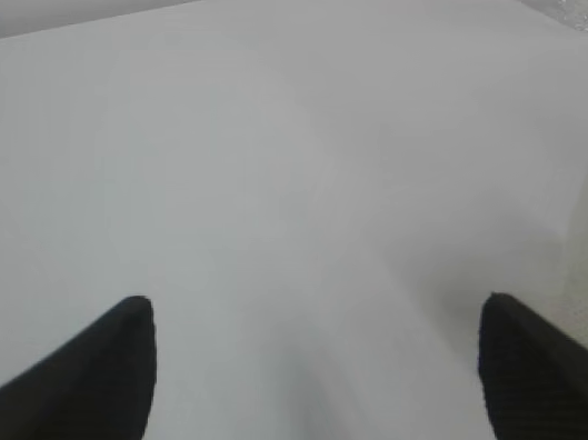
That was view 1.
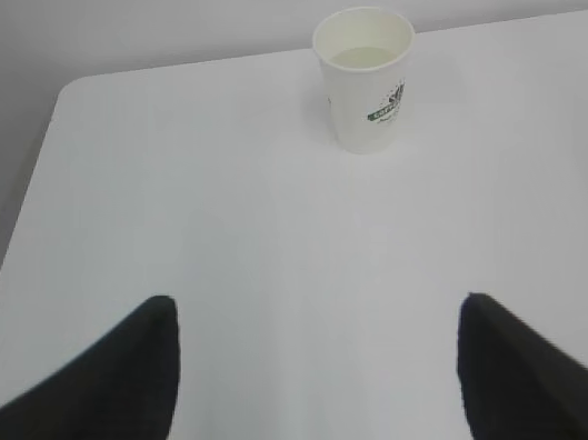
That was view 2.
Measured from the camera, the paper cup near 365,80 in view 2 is 44.1cm away.
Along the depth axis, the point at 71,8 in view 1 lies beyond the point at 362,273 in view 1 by 17.0cm.
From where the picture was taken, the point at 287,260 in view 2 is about 47.2cm away.
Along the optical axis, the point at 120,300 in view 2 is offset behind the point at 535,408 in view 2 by 38.7cm.
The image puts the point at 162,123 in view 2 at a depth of 59.6cm.
